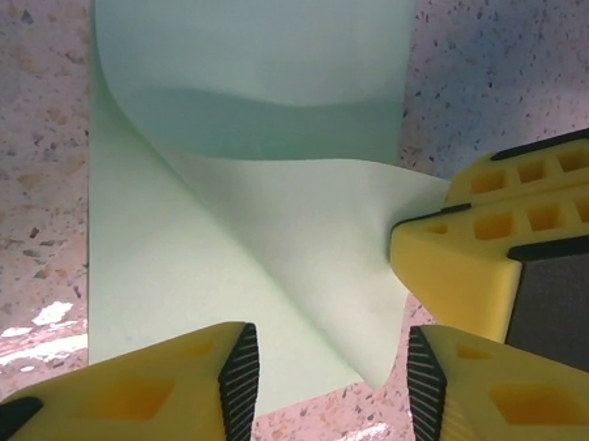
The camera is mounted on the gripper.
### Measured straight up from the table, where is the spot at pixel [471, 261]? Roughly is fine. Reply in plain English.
The spot at pixel [471, 261] is 55 millimetres above the table.

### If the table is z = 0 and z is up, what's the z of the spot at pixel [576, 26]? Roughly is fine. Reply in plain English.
The spot at pixel [576, 26] is 0 millimetres above the table.

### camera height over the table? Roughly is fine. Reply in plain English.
The lens's height over the table is 124 millimetres.

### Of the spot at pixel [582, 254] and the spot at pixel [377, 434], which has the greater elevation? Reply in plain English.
The one that's higher is the spot at pixel [582, 254].

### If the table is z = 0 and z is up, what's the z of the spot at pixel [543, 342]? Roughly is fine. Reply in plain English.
The spot at pixel [543, 342] is 67 millimetres above the table.

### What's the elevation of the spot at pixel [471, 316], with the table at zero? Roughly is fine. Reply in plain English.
Measured up from the table, the spot at pixel [471, 316] is at 54 millimetres.

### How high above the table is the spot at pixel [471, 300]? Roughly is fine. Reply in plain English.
The spot at pixel [471, 300] is 54 millimetres above the table.

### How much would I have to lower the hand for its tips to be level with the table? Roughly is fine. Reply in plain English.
The tool tip's height over the table is 56 millimetres.

